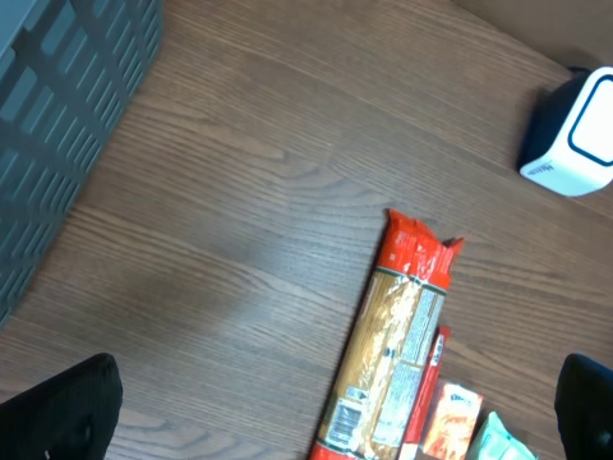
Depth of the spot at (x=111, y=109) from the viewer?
~34.2 cm

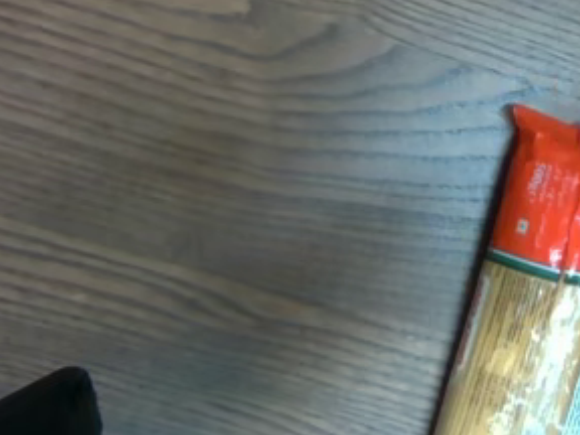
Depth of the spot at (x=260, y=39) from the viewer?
~29.3 cm

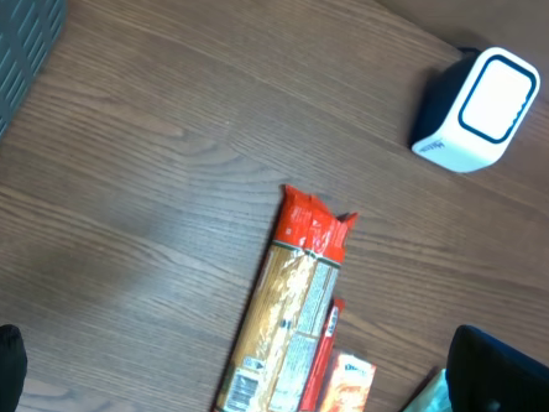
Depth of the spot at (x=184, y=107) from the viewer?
~42.4 cm

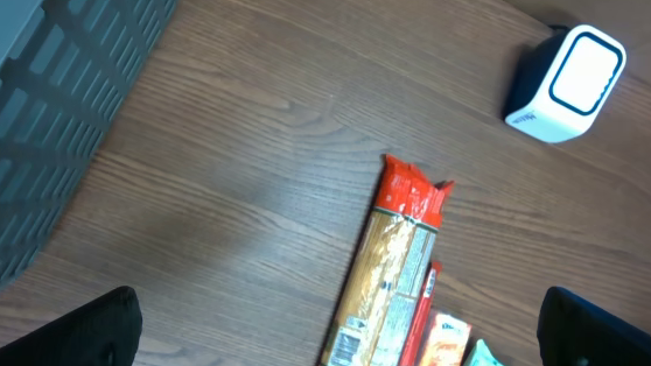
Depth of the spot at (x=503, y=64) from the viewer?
~50.1 cm

